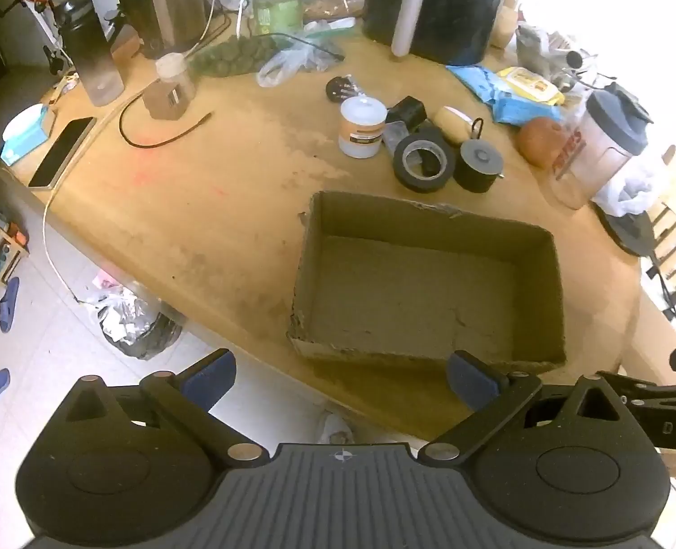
### Compute the depth of point (x=137, y=319) in camera coordinates.
0.788 metres

### At what distance from the camera does point (x=84, y=199) appear?
0.357 metres

### farther from camera: point (x=479, y=402) or point (x=568, y=161)?
point (x=568, y=161)

### From the camera's point of view, is point (x=522, y=337) or point (x=76, y=360) farther away?
point (x=76, y=360)

